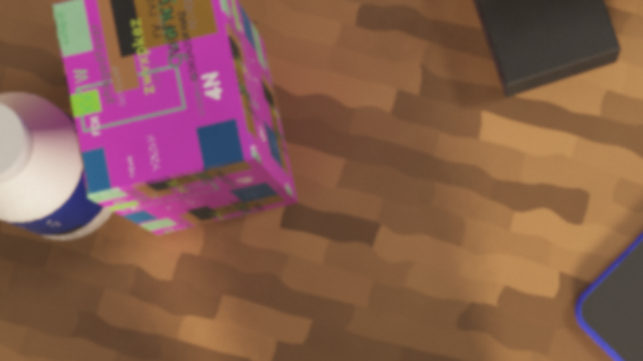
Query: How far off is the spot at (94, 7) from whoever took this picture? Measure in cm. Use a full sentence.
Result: The distance between the lens and the spot at (94, 7) is 58.4 centimeters.
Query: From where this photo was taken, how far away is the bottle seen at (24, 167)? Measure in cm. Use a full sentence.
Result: The range from the camera to the bottle seen at (24, 167) is 60.1 centimeters.
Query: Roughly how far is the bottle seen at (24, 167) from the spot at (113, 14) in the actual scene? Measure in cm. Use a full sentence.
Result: The estimated distance from the spot at (113, 14) to the bottle seen at (24, 167) is 7.0 centimeters.
